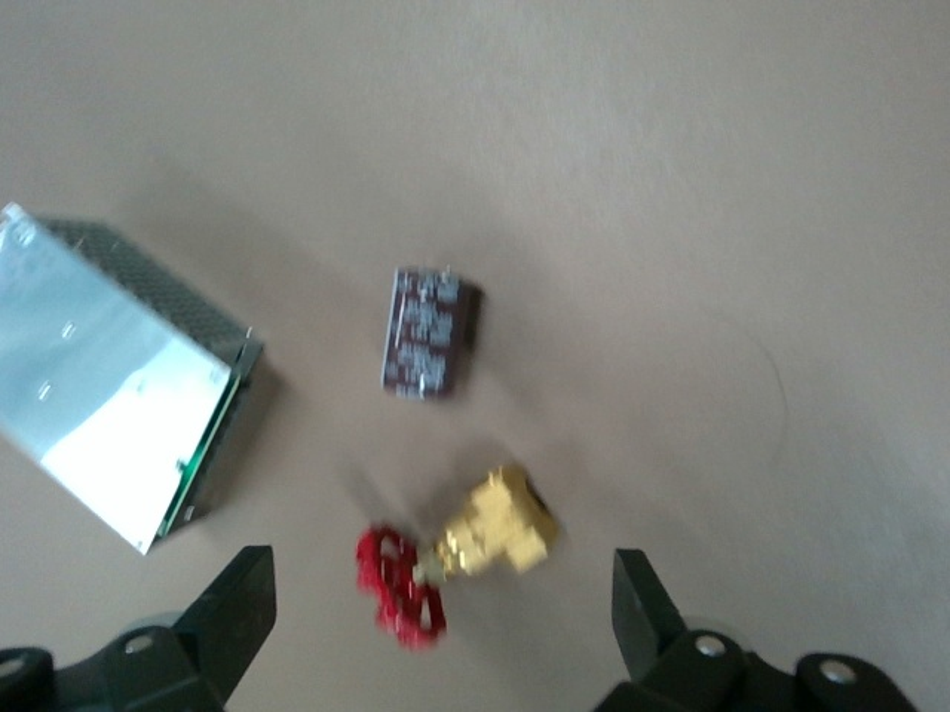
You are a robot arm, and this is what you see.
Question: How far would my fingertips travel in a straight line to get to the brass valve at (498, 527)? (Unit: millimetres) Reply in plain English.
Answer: Measured from the fingertips, the brass valve at (498, 527) is 57 mm away.

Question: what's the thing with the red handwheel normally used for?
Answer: controlling fluid flow

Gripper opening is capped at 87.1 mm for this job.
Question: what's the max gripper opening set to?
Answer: 87.1 mm

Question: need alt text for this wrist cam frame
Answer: A metal-cased unit, a dark brown component with pale print and a small valve lie on a plain surface in front of a black gripper.

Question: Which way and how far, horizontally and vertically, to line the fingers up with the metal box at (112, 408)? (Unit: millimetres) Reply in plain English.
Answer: Depth aside, aligning with the metal box at (112, 408) needs a move of 147 mm to the left and 35 mm up.

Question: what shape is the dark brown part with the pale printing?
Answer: It's a short, stubby cylinder lying on its side.

